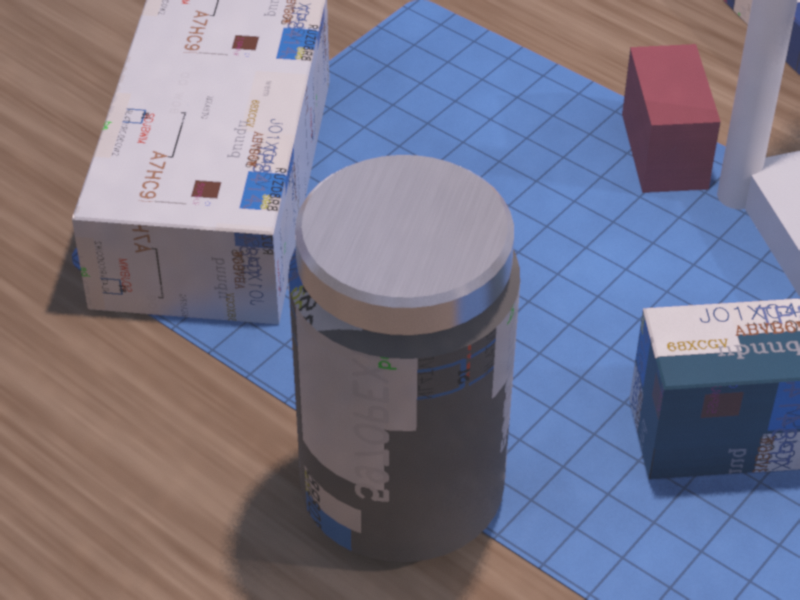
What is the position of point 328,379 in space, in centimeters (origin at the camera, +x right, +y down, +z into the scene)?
(-2.1, 2.3, 51.0)

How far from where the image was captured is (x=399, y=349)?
0.49 meters

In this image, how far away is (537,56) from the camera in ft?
2.46

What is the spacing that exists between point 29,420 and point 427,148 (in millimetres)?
200

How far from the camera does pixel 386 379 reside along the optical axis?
19.61 inches

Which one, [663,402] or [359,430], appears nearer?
[359,430]

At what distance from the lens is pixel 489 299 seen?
0.49 metres

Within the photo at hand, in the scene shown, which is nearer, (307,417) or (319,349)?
(319,349)

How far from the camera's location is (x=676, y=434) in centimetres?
57.5

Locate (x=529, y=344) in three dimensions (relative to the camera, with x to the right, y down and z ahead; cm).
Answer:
(4.7, 1.6, 63.5)

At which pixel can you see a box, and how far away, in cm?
(205,160), 63.3 cm

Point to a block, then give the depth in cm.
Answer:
[670, 118], 66.9 cm

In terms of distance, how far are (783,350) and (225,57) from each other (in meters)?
0.24

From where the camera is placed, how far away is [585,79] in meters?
0.74

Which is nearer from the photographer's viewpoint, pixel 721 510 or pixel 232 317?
pixel 721 510

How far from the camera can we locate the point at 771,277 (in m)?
0.66

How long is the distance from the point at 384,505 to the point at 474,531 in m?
0.04

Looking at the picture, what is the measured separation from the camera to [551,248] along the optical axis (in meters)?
0.67

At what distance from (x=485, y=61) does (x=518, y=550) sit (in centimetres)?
25.5
